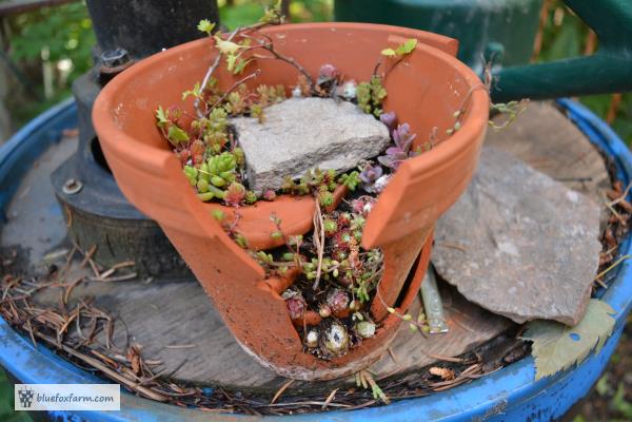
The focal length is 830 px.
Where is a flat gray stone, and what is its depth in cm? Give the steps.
Pixel: (520, 242)
Edges: (466, 193), (586, 303)
Apparent span = sqrt((586 - 466)^2 + (303 - 193)^2) = 163 px
Actual span: about 15.6 cm
Distance = focal length * actual span / apparent span = 830 * 15.6 / 163 = 79.4 cm
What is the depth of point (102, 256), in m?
0.819
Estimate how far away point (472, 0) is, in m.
0.918
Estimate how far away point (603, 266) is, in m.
0.792
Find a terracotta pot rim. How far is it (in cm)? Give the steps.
Pixel: (421, 161)
Edges: (96, 104), (485, 95)
Apparent span = sqrt((485 - 96)^2 + (104 - 95)^2) = 389 px
Actual span: about 27.3 cm
Distance = focal length * actual span / apparent span = 830 * 27.3 / 389 = 58.2 cm
